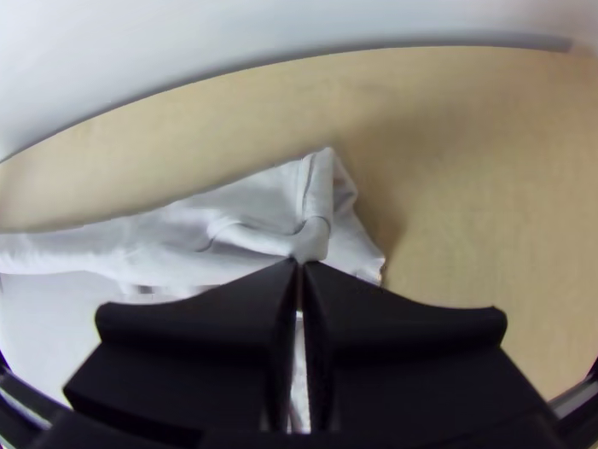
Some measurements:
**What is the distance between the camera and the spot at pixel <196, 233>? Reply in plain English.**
The spot at pixel <196, 233> sits about 18.3 cm away.

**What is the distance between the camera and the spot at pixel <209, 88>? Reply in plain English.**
The spot at pixel <209, 88> sits about 22.3 cm away.

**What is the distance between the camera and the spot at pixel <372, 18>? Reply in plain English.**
The spot at pixel <372, 18> sits about 20.6 cm away.

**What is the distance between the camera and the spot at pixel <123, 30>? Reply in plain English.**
The spot at pixel <123, 30> sits about 17.8 cm away.

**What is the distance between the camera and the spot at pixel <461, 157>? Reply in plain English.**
The spot at pixel <461, 157> sits about 17.7 cm away.

